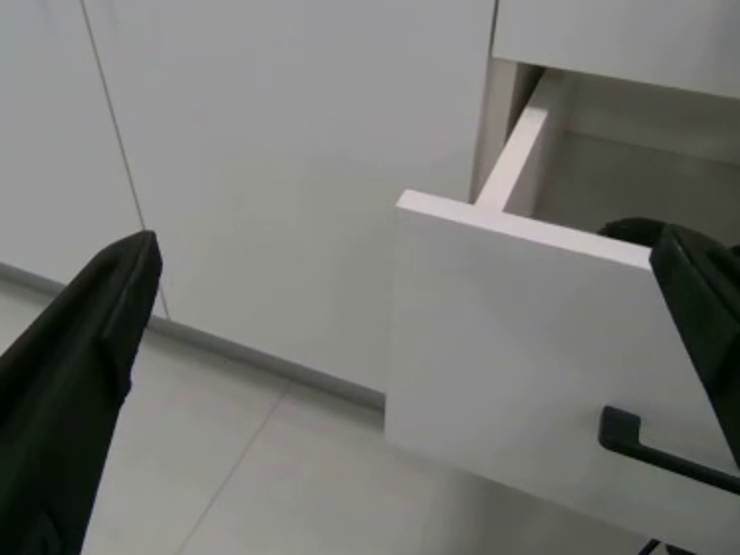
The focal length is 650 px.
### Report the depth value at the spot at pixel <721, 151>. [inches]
Somewhere near 25.0 in.

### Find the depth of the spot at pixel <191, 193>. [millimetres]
I'd say 668 mm.

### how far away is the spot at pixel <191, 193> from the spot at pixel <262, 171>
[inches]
3.9 in or so.

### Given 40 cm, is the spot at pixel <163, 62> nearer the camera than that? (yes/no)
No

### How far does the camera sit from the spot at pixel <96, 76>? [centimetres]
Maybe 62.1 cm.

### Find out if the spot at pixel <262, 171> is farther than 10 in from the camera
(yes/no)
Yes

